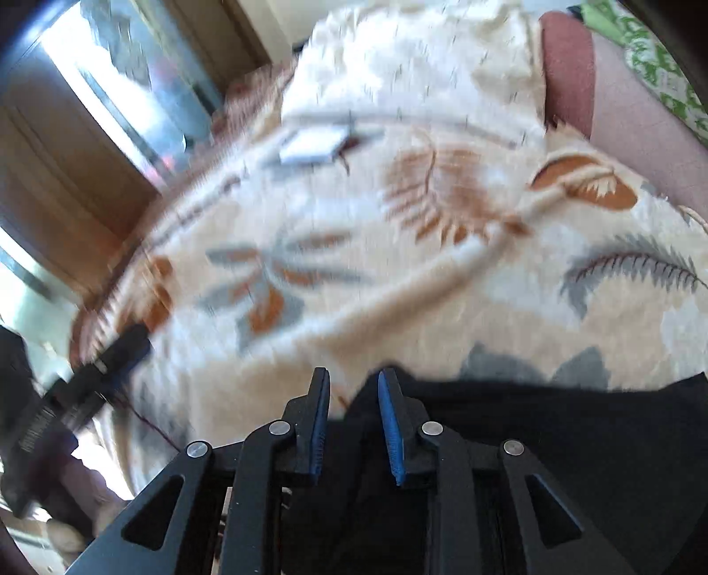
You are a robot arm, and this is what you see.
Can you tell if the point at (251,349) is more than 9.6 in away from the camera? no
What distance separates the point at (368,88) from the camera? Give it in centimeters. 26.2 cm
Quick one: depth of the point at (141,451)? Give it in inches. 6.9 in
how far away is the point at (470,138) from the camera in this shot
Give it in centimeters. 24.7 cm
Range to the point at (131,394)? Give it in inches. 8.1 in
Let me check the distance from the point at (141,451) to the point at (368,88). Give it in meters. 0.480 m
